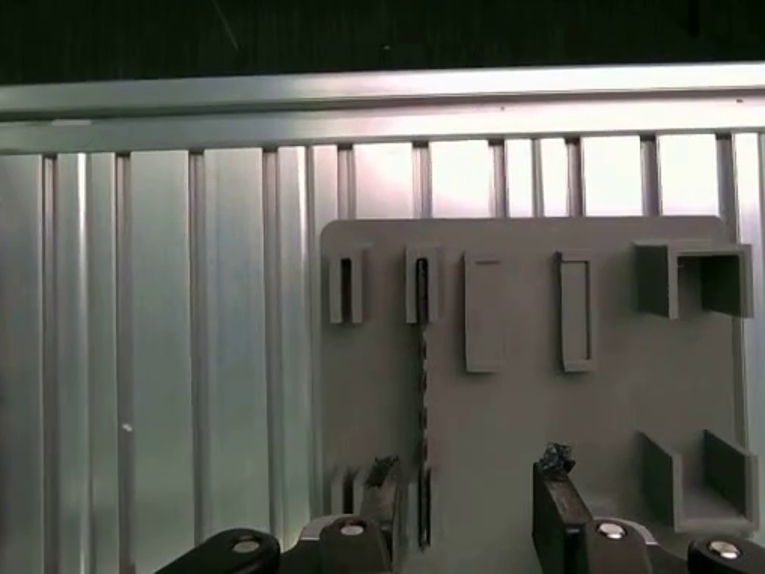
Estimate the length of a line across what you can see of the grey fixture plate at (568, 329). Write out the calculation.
Real size ≈ 21.6 cm
Edge pixels: (321, 398), (741, 393)
Apparent size = √((741 − 321)² + (398 − 393)²) = 420 px
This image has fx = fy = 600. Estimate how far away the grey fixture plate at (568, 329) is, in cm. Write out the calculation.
Distance = focal length × real size ÷ apparent size = 600 × 21.6 ÷ 420 = 30.9 cm
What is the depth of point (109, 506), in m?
0.31
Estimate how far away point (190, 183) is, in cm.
31.7
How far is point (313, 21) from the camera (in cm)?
112.4
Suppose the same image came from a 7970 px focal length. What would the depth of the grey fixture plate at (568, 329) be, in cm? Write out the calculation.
Distance = focal length × real size ÷ apparent size = 7970 × 21.6 ÷ 420 = 409.9 cm
